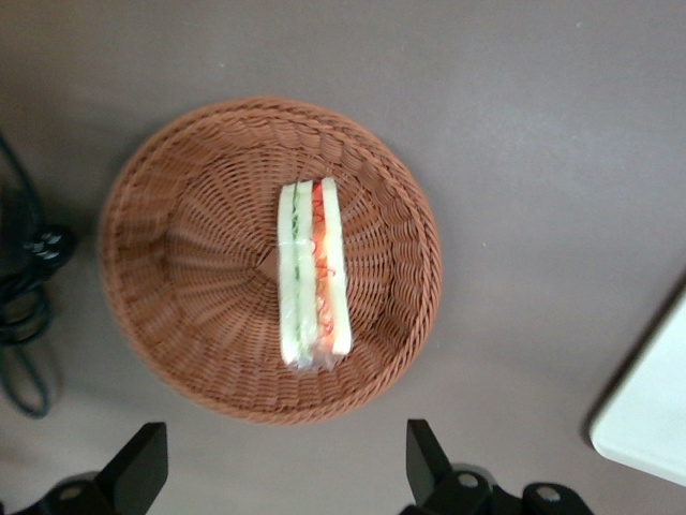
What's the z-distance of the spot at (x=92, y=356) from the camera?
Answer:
Around 0.44 meters.
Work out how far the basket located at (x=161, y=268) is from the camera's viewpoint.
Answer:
About 0.39 meters from the camera.
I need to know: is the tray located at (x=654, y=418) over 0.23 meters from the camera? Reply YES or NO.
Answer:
YES
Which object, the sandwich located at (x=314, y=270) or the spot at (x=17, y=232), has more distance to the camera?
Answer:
the spot at (x=17, y=232)
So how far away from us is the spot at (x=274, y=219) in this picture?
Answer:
It's roughly 0.37 meters from the lens.
